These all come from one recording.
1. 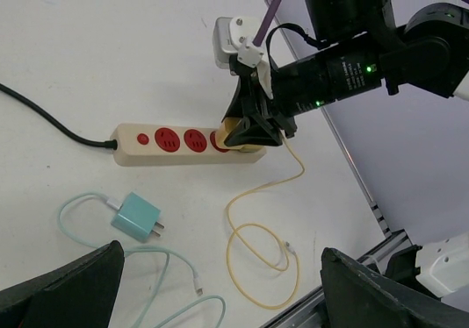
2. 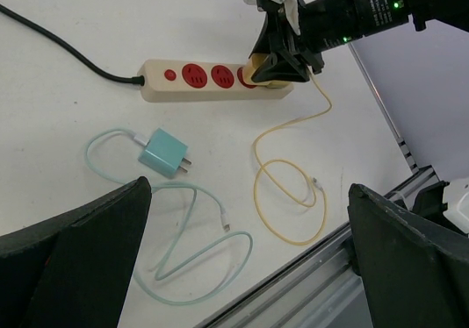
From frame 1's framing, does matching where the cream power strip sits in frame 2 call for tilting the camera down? Yes.
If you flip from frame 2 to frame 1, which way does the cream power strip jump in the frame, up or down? Down.
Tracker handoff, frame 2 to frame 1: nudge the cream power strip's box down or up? Down.
